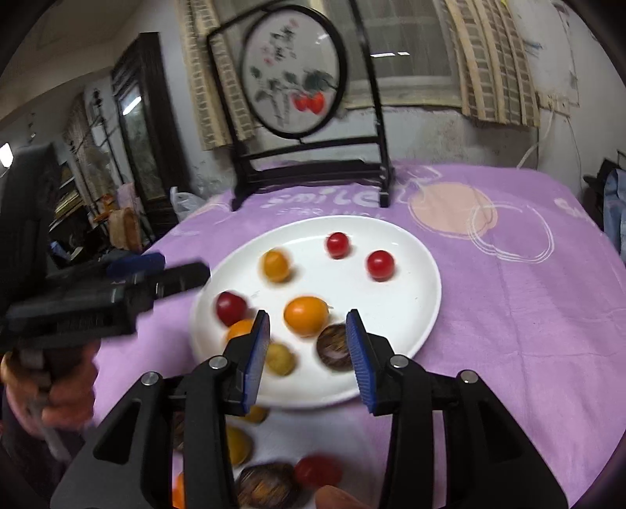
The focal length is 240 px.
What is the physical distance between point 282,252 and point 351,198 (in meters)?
0.212

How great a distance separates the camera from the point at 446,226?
0.305 m

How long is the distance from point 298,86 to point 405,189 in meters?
0.283

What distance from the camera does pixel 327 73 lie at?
1.045ft

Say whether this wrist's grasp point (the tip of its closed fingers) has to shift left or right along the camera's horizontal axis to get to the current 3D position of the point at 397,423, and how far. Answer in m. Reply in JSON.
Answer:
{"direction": "right", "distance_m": 0.023}

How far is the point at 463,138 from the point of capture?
30.25 inches

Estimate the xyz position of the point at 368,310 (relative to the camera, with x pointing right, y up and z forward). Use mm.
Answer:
(56, -52, 223)

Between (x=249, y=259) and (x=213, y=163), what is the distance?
4.330 ft

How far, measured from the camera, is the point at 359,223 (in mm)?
306

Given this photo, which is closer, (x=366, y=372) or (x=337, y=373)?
(x=366, y=372)

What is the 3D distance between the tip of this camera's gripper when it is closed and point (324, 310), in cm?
7.7

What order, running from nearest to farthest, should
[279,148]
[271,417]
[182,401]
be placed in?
1. [182,401]
2. [271,417]
3. [279,148]

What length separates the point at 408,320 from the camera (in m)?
0.193

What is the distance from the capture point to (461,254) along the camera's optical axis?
0.255m

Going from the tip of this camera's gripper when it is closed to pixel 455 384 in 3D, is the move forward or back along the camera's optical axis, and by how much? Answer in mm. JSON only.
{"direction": "back", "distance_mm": 65}

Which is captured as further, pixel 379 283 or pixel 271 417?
pixel 379 283

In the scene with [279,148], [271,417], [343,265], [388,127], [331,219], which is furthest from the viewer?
[388,127]

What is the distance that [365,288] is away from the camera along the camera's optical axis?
24.6 centimetres

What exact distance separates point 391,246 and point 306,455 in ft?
0.757

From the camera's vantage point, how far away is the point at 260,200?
529 millimetres

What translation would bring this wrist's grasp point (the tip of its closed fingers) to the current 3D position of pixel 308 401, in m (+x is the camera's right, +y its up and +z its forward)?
(-0.002, -0.056, 0.005)

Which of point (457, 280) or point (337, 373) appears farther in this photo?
point (457, 280)

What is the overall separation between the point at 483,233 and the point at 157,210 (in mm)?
1903

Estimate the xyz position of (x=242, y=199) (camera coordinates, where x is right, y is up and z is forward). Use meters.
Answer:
(-0.163, 0.136, 0.557)

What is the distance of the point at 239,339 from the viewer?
0.094 metres

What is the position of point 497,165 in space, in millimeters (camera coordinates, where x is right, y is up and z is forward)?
(811, 389, 749)

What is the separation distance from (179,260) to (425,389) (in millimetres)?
424
